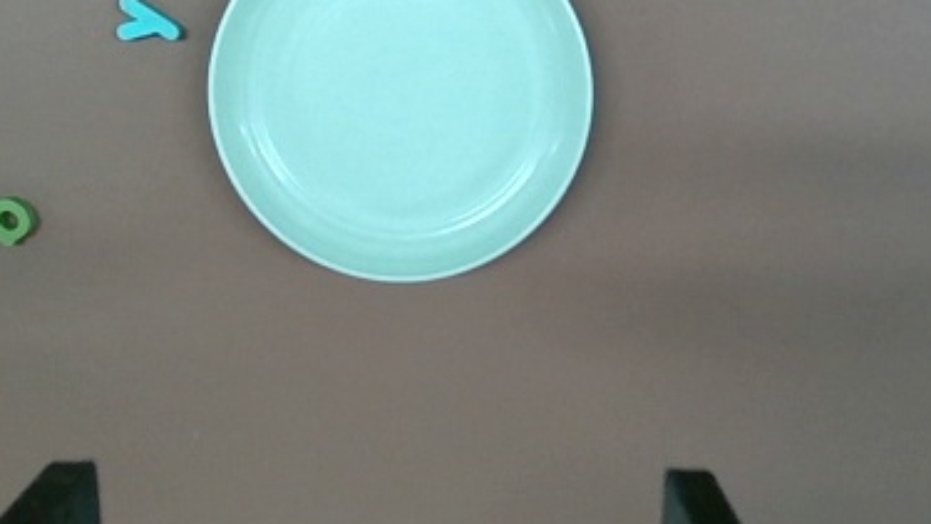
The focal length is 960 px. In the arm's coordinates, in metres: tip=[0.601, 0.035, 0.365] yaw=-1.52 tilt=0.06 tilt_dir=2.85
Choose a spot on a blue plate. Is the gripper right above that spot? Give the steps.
Blue plate: at (400, 63)
Where the gripper would land: (440, 135)
Error right in the picture ≈ -0.020 m
Error up in the picture ≈ 0.039 m
Picture right, in the arm's axes = (cos(yaw), sin(yaw)) = (cos(-1.52), sin(-1.52)) = (0.051, -0.999)
Picture up, in the arm's axes = (-sin(yaw), cos(yaw)) = (0.999, 0.051)
Move = error right × picture right + error up × picture up = -0.020 × (0.051, -0.999) + 0.039 × (0.999, 0.051) = (0.038, 0.022) m
New position = tip + move = (0.601, 0.035) + (0.038, 0.022) = (0.639, 0.057) m
Length of the move = √(0.038² + 0.022²) = 0.044 m
Lined up (within 0.02 m)? 0.044 ≥ 0.02, so no
